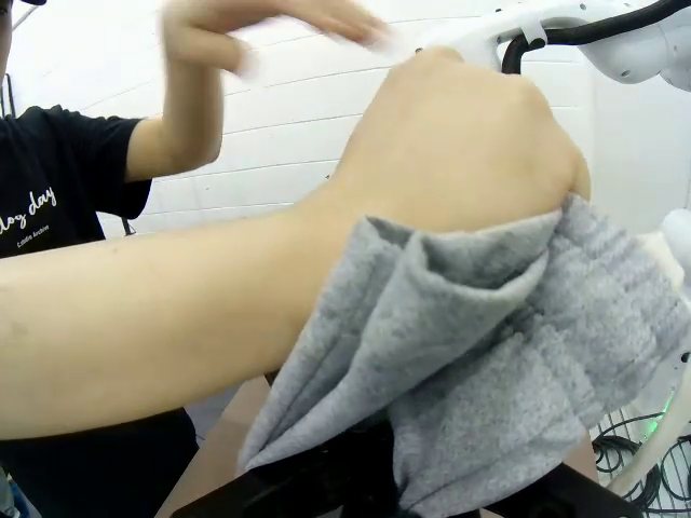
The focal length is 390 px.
* **the surface at (315, 40) distance from lens (meters):** 1.5
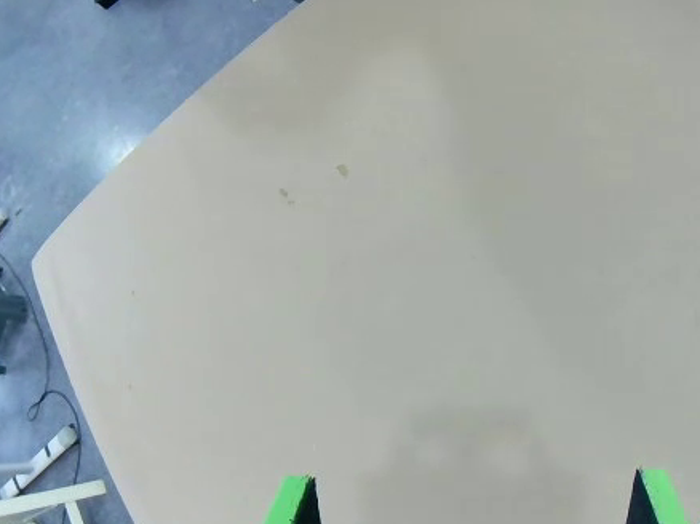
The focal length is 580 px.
* **the surface at (7, 305) distance from lens (meters):** 1.8
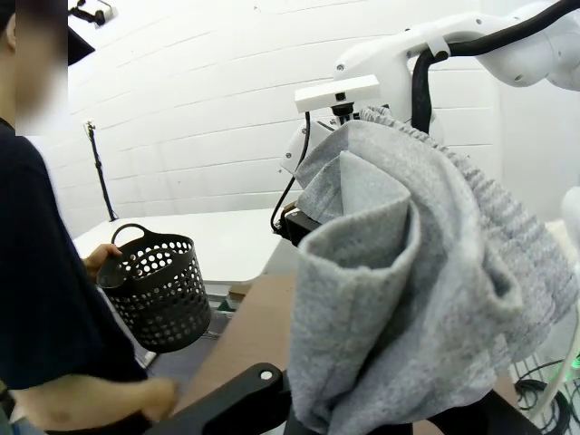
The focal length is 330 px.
* **the surface at (265, 299) distance from lens (meters):** 0.8
